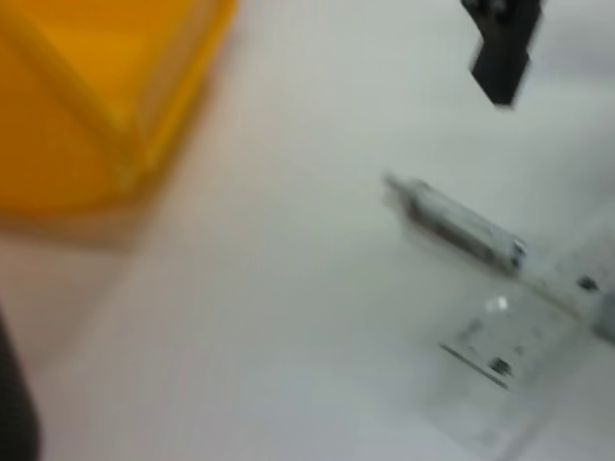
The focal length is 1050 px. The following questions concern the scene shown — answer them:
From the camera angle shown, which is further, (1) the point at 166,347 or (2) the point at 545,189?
(2) the point at 545,189

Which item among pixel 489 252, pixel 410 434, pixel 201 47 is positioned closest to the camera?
pixel 410 434

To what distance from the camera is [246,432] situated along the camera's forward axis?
1.051 ft

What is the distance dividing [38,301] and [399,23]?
0.210 m

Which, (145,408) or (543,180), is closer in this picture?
(145,408)

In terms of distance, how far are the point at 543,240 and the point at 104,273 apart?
0.155 meters

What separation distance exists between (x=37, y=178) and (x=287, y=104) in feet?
0.370

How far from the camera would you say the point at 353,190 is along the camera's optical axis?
1.297 ft

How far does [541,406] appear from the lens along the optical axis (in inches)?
12.65

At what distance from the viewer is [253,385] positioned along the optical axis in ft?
1.092

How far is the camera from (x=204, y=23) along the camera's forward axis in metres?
0.409

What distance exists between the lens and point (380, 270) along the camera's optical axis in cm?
36.5

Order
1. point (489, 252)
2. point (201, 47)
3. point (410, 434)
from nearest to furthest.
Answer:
point (410, 434)
point (489, 252)
point (201, 47)

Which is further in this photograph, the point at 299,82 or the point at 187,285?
the point at 299,82

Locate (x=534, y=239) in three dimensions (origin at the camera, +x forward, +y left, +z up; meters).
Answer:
(0.372, -0.081, -0.003)

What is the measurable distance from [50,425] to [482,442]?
131 millimetres

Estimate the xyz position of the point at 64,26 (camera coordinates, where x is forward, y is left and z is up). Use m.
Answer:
(0.466, 0.106, 0.090)

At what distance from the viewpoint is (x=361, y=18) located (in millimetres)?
479

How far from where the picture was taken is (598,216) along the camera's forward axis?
36.7cm

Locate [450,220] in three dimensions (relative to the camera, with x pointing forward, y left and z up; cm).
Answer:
(36.7, -5.0, 0.4)

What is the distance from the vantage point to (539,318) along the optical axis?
12.94 inches

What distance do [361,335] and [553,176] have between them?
0.106 m

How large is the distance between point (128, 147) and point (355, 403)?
111 mm
